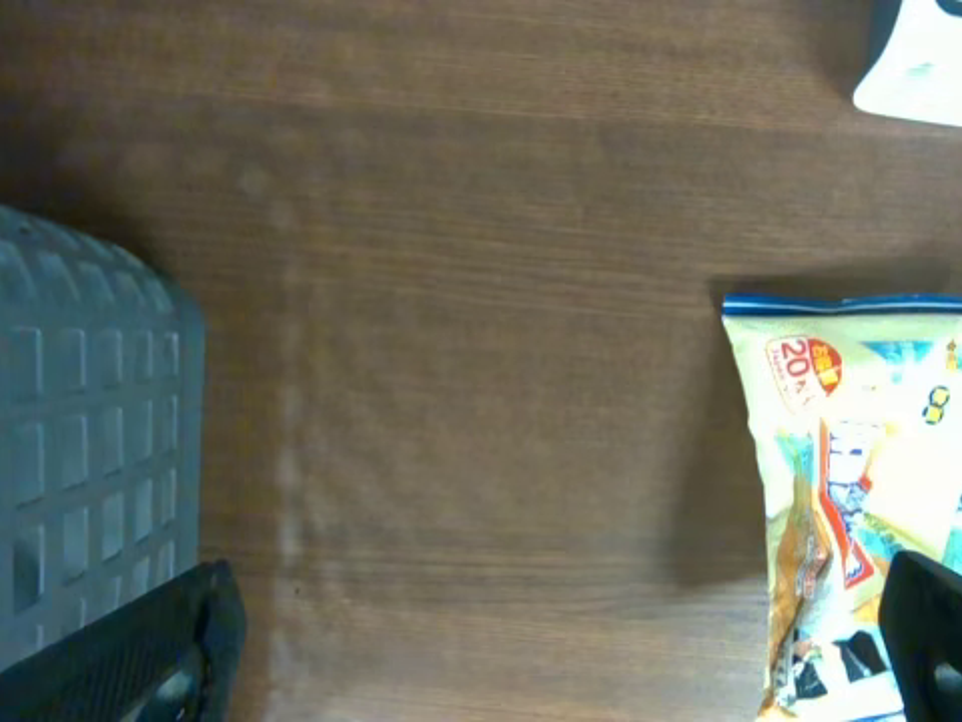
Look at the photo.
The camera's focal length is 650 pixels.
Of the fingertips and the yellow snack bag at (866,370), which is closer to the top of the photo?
The yellow snack bag at (866,370).
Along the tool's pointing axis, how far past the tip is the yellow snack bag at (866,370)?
0.216m.
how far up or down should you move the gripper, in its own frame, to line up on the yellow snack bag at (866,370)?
0.072m down.
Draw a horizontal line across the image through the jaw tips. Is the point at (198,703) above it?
No.
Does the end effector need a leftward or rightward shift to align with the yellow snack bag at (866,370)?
Right.
